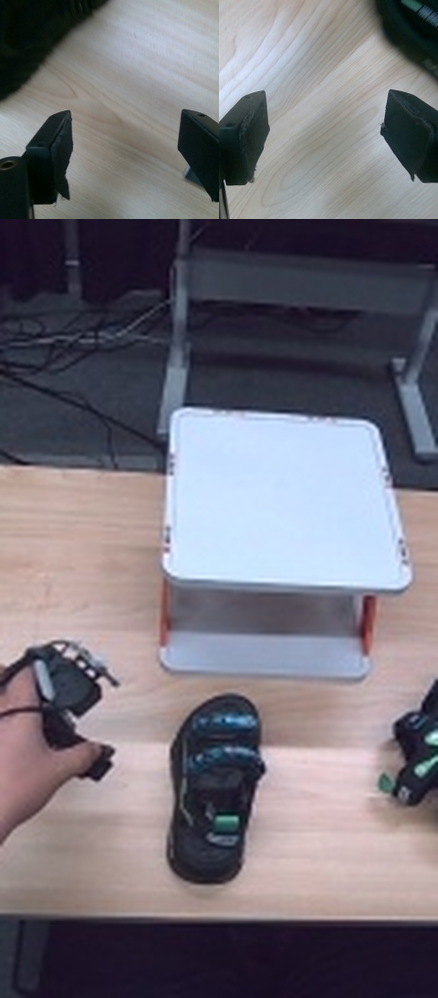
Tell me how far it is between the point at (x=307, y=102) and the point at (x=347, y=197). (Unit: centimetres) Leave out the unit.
8.5
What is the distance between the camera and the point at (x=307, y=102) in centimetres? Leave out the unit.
17.0
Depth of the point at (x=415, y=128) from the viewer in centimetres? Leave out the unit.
8.4
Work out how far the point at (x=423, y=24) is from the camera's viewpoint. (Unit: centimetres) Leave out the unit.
15.1
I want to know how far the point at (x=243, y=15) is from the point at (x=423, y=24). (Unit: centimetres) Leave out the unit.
15.2
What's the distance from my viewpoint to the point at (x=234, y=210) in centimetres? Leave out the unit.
16.3
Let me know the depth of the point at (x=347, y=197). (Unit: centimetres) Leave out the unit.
16.4
